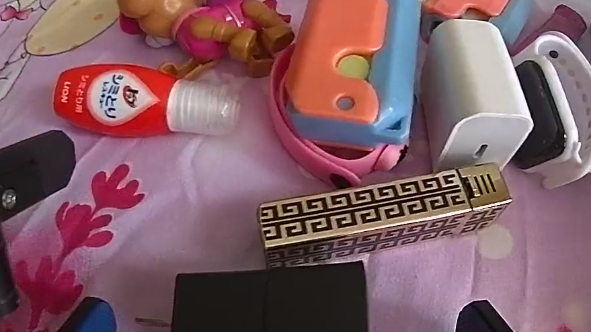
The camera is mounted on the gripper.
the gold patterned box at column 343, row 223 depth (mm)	116
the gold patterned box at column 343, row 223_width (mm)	20
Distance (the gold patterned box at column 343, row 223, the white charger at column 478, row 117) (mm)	50
